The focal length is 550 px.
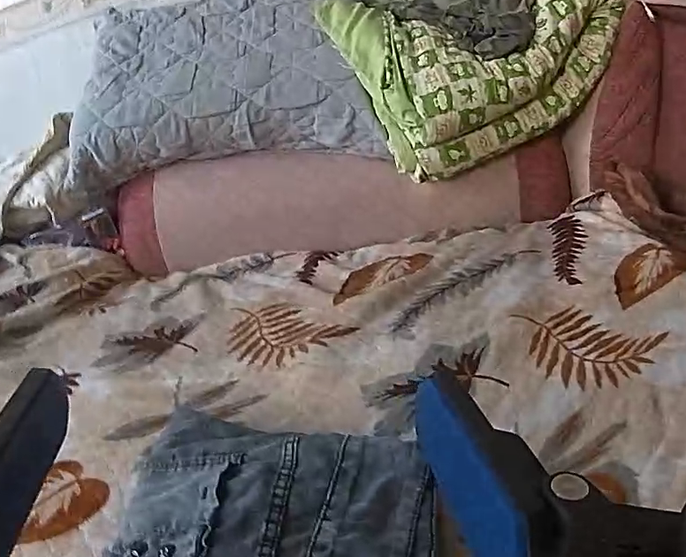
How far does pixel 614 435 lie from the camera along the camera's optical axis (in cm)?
42.8

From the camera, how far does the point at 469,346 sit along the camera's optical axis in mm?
589

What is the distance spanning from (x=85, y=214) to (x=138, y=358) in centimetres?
41.3

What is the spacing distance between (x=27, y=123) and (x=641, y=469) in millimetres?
1356

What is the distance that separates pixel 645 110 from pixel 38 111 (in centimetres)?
129.4

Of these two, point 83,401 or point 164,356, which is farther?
point 164,356

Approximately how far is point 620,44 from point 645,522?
0.89 meters

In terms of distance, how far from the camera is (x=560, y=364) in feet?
1.75

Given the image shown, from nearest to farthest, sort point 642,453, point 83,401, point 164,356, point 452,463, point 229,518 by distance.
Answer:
point 452,463, point 229,518, point 642,453, point 83,401, point 164,356

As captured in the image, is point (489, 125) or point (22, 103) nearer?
point (489, 125)

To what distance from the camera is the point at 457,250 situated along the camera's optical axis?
804mm

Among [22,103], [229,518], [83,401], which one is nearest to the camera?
[229,518]

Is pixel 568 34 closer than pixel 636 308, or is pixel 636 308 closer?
pixel 636 308

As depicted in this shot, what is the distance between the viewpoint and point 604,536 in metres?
0.08

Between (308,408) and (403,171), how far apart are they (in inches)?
16.60

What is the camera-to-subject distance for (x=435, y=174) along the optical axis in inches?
31.51

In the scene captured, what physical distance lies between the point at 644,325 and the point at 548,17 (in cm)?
47.1

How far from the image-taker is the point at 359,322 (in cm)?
67.0

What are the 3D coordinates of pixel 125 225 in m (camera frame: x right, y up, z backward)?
(-0.391, 0.093, -0.928)

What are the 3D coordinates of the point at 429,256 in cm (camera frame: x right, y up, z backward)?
(12.8, 3.0, -79.9)

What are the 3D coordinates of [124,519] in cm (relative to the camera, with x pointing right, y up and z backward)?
(-16.1, -19.3, -37.2)

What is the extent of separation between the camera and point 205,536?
1.107ft

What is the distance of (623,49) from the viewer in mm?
751
